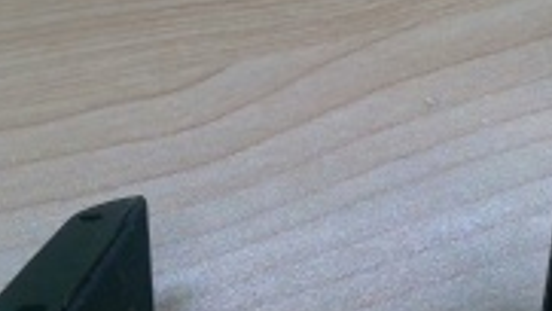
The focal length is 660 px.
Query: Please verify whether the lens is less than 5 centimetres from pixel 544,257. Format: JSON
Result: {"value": false}
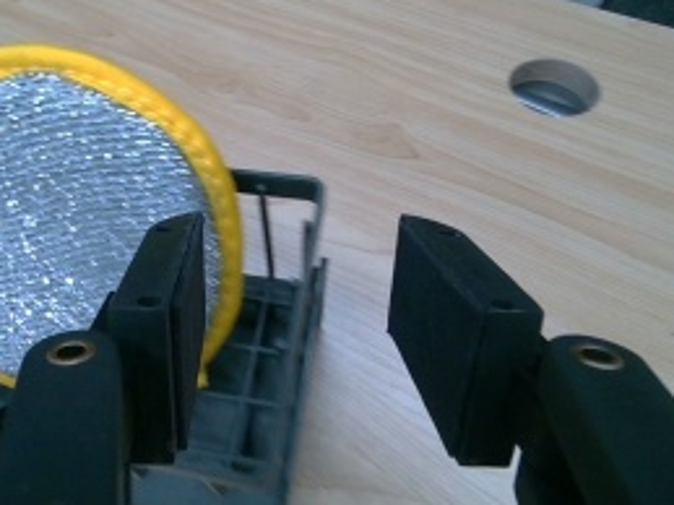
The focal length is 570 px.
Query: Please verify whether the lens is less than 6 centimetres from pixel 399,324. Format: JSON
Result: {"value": false}
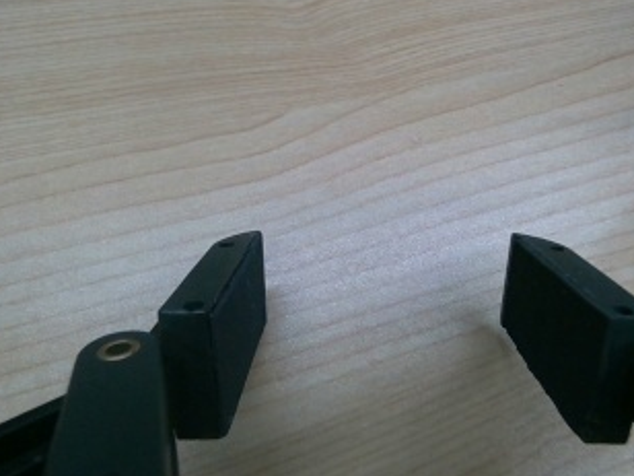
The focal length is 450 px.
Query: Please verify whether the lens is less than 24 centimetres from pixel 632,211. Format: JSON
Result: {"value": true}
